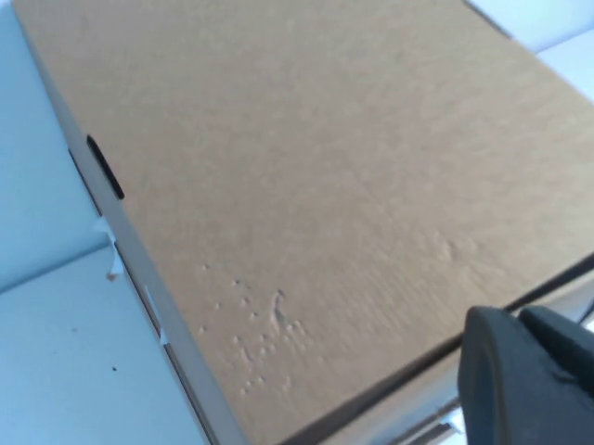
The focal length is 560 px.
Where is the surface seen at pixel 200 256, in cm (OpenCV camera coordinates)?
(-4.7, 1.4, 26.9)

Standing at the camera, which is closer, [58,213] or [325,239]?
[325,239]

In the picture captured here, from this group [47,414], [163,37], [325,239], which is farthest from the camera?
[47,414]

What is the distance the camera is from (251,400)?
0.770 ft

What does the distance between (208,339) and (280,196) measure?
85 millimetres

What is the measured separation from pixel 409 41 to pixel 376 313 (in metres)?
0.193

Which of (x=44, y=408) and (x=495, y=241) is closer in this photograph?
(x=495, y=241)

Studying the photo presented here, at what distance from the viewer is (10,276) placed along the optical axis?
59.9 centimetres

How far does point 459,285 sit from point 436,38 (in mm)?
177

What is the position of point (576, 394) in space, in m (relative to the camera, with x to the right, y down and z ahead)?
(0.042, 0.025, 0.086)

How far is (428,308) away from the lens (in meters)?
0.257

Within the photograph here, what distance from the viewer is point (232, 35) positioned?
1.206 ft

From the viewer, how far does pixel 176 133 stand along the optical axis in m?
0.317

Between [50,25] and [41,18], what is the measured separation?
11 millimetres

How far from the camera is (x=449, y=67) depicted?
1.135 feet

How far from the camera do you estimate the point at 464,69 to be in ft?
1.128

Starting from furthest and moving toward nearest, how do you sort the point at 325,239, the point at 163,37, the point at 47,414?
the point at 47,414 > the point at 163,37 > the point at 325,239

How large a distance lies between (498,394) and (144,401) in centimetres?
51.0

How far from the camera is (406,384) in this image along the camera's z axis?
0.254 meters

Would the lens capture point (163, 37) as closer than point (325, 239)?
No

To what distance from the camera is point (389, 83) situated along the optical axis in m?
0.340

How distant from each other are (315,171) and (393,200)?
0.145 ft

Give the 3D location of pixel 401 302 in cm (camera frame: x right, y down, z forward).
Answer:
(4.7, 3.4, 25.9)
